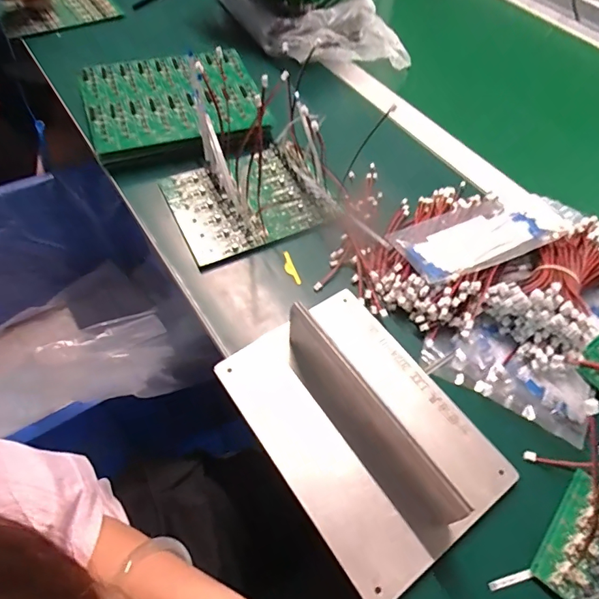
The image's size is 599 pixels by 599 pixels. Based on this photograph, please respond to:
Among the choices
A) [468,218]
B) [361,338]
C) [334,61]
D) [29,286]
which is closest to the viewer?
[361,338]

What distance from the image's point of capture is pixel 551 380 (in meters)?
0.347

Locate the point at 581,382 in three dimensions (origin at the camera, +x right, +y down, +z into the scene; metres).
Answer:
(0.235, 0.068, 0.353)

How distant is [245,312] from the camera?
0.390 meters

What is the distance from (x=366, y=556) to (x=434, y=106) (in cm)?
125.7

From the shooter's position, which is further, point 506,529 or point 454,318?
point 454,318

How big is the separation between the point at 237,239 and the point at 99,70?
0.307 m

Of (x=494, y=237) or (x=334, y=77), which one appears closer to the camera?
(x=494, y=237)

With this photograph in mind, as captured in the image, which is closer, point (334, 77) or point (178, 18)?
point (334, 77)

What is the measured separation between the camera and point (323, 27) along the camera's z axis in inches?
21.71

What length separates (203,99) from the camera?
0.490m

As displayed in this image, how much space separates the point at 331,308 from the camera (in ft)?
1.257

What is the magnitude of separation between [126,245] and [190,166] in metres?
0.384

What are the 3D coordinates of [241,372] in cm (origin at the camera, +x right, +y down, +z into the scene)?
(-4.7, 6.0, 35.1)

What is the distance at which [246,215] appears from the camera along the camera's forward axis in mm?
432

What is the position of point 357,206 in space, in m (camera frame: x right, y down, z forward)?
(0.061, -0.099, 0.451)

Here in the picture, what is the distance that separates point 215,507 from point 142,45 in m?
0.724

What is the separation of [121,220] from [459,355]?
2.035 feet

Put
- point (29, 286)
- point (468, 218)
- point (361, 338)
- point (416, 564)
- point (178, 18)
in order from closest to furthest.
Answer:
point (416, 564) → point (361, 338) → point (468, 218) → point (178, 18) → point (29, 286)

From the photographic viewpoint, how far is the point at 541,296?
32.9 centimetres

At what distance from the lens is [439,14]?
1.121m

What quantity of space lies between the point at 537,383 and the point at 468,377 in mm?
52

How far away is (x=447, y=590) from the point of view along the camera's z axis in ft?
0.918
